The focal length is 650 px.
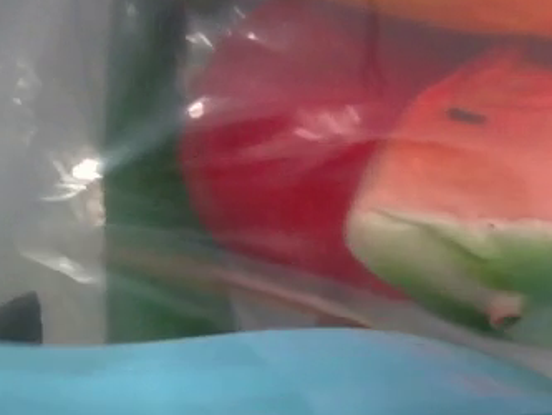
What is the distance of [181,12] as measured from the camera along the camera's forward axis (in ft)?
0.67

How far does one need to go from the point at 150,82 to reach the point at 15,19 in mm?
54

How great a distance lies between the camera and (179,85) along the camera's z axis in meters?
0.20

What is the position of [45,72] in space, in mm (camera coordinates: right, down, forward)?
(-76, -44, 208)

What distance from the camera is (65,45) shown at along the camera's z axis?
0.685 ft

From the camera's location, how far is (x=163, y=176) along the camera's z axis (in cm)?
19.6

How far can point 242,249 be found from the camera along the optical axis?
0.625 ft

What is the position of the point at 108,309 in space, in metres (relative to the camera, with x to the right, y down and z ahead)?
(-0.052, 0.032, 0.197)

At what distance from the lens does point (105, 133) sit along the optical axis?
0.669ft

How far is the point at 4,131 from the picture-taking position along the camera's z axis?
20.7cm

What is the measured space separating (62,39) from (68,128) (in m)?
0.03

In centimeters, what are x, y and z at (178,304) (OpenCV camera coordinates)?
(-3.0, 2.9, 19.4)

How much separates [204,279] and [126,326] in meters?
0.03

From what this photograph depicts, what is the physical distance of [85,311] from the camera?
19.8 centimetres

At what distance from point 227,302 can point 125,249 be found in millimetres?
36

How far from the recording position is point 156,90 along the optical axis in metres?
0.20
